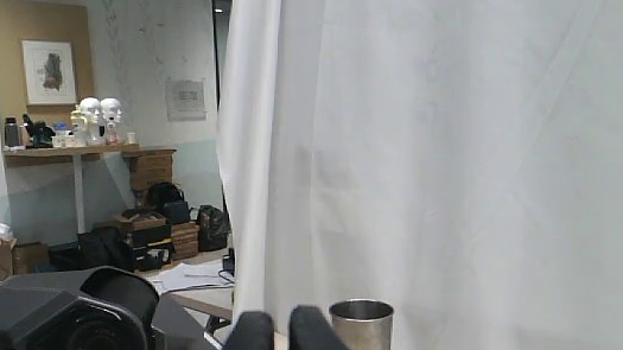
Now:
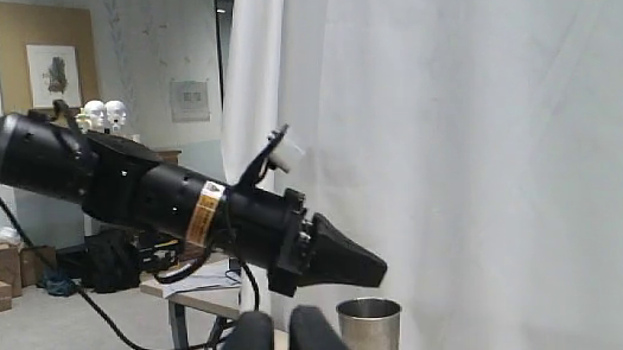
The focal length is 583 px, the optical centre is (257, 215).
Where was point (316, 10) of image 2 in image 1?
[313, 11]
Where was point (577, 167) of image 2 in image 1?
[571, 173]
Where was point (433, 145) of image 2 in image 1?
[429, 148]
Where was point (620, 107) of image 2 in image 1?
[614, 113]
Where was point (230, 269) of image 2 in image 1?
[224, 269]
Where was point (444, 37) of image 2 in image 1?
[441, 41]
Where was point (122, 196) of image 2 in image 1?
moved
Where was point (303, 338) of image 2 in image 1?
on the gripper
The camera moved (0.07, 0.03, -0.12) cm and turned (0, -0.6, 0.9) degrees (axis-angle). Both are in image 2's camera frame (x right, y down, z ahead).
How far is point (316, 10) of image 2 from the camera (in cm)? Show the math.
Same point in image 1: (313, 11)
Lens distortion: small
Without the rotation = (313, 11) rotated by (0, 0.6, -0.9) degrees = (316, 10)
Shift in x = 316 − 316 = 0 px, too small to triangulate
Depth ≈ 91.3 cm
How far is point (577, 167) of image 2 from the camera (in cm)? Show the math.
Same point in image 1: (571, 173)
Lens distortion: small
Without the rotation = (571, 173) rotated by (0, 0.6, -0.9) degrees = (578, 168)
Shift in x = 578 − 577 = 1 px, too small to triangulate
Depth ≈ 66.2 cm
